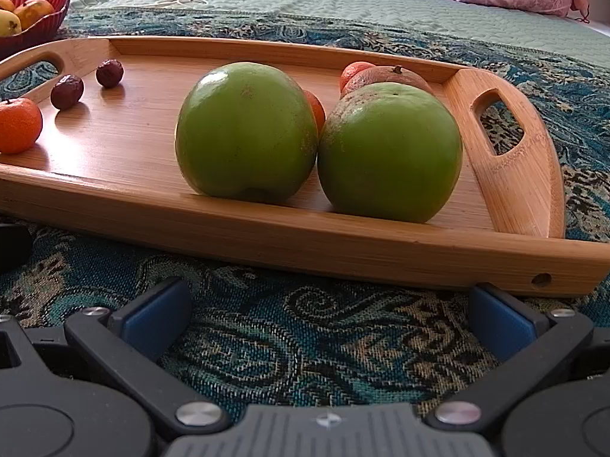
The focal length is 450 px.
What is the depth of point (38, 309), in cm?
12.9
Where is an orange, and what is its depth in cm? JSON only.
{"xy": [13, 123], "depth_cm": 19.5}
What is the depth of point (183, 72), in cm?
33.8
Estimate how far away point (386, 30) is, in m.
0.58
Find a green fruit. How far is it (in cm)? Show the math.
Position in the image: (390, 145)
Edges: (320, 141), (461, 160)
Apparent span = √((461 − 320)² + (160 − 141)²) = 142 px
True span ≈ 5.3 cm
Distance = focal length × true span / apparent span = 450 × 5.3 / 142 = 16.8 cm
